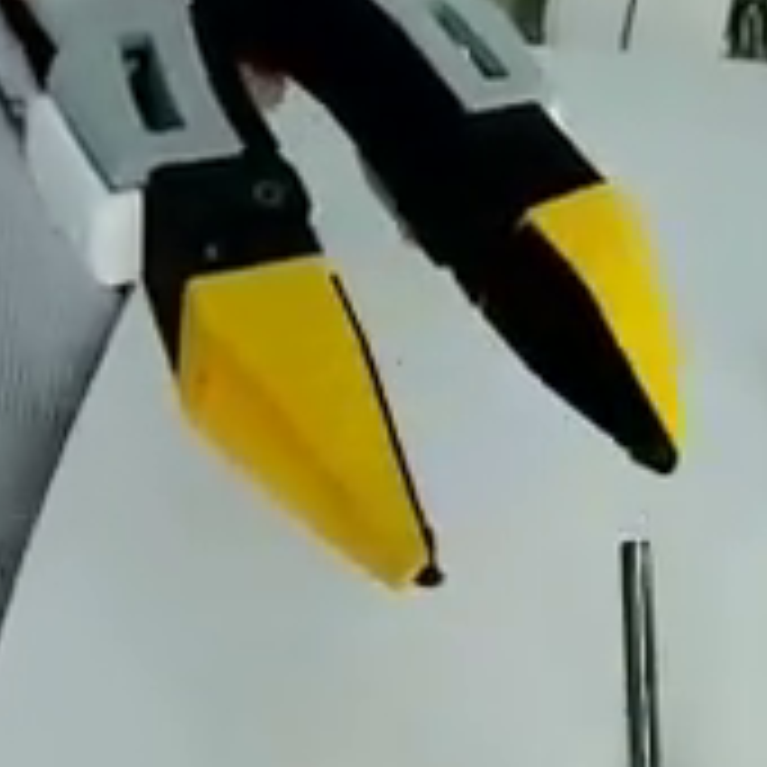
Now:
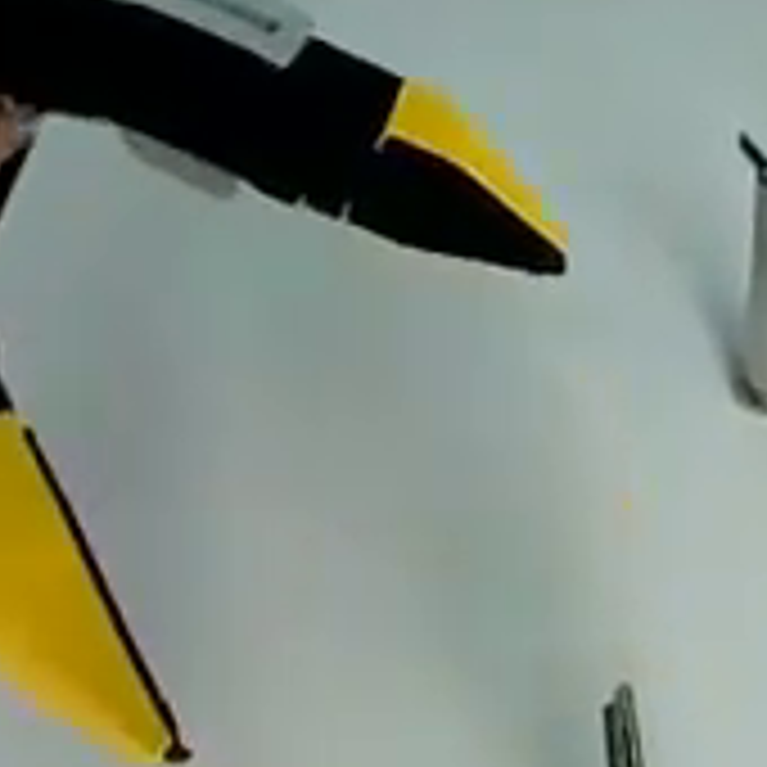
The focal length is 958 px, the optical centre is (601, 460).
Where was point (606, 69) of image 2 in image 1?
[740, 211]
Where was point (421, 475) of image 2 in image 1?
[555, 534]
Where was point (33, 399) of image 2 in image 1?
hidden
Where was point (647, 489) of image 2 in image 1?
[730, 584]
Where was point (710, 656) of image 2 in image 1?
[759, 720]
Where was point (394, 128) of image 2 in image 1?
moved
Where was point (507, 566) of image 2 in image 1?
[616, 620]
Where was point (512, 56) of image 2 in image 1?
[660, 176]
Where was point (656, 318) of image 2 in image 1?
[755, 447]
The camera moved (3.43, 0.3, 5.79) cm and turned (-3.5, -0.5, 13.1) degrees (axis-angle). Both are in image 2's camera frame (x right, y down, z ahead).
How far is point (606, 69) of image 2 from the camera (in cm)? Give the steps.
In image 1: (740, 211)
Lens distortion: too large to triangulate
Depth by eye ~ 34.9 cm
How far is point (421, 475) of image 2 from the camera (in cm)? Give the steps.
In image 1: (555, 534)
Lens distortion: small
With the camera's turn undone = (555, 534) rotated by (3.5, 0.5, -13.1) degrees = (575, 483)
Parallax in x = 575 - 421 = 154 px
Pixels from centre = 575 - 601 = -26 px
Depth = (focal length * move right - pixels from centre * move ahead) / parallax = (958 * 3.43 - (-26) * 5.79) / 154 = (3285.94 - (-150.54)) / 154 = 3436.48 / 154 = 22.3 cm
